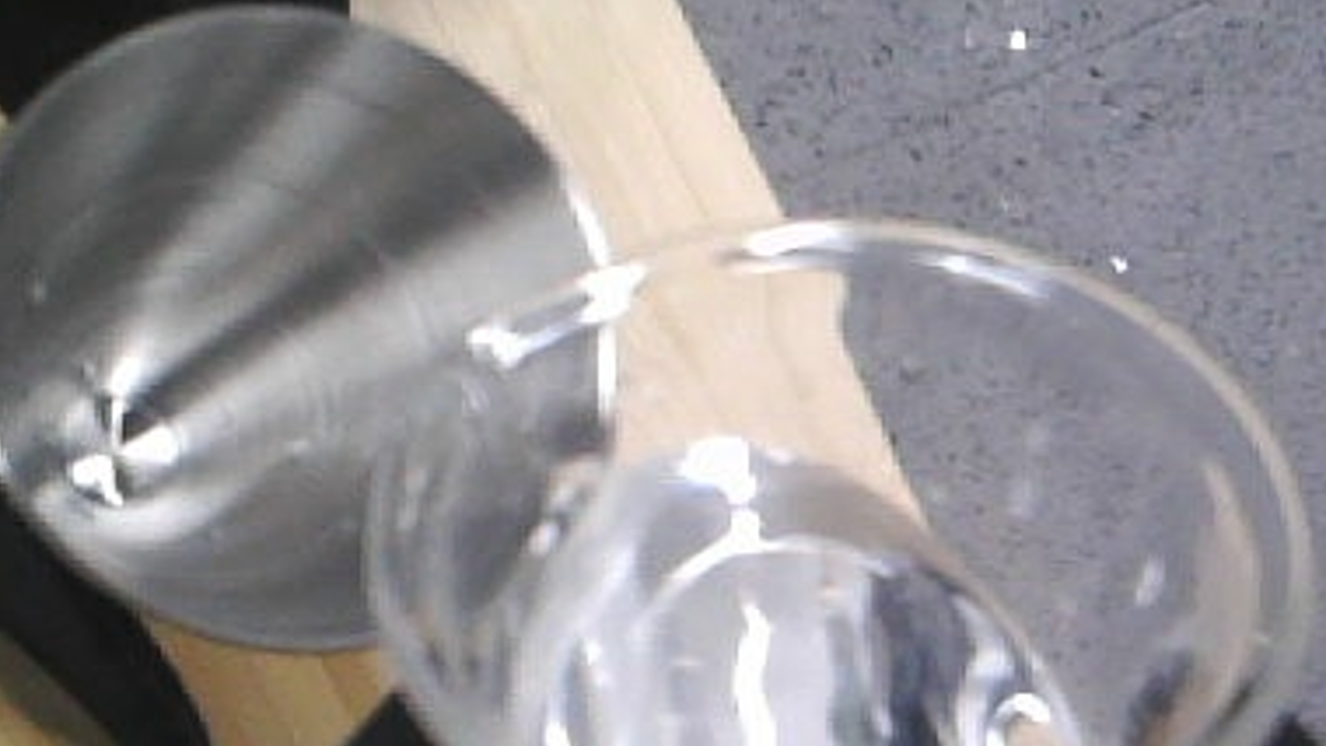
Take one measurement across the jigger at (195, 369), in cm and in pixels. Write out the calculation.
True size ≈ 4.2 cm
Opposite edges: (78, 566), (393, 40)
Size in pixels = √((393 - 78)² + (566 - 40)²) = 613 px
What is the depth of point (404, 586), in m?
0.102
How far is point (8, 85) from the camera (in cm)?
15.9
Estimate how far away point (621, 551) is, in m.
0.116
